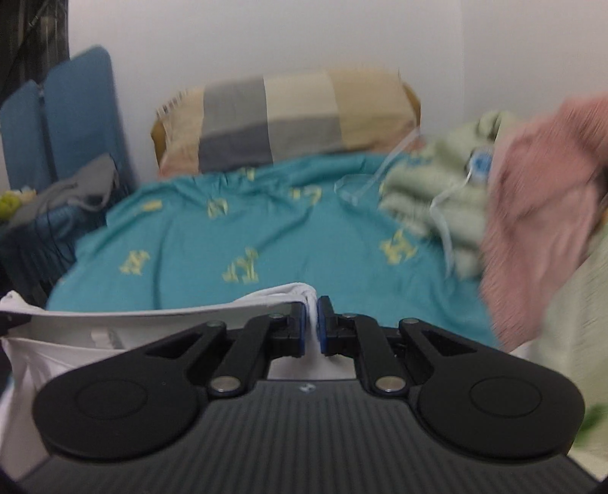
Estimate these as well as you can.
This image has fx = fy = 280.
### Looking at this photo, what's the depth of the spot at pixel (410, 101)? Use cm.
75.3 cm

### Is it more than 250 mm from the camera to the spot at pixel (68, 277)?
Yes

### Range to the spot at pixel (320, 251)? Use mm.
351 mm

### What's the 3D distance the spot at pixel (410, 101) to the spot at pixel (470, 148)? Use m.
0.480 m

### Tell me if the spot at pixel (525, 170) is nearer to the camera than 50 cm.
Yes

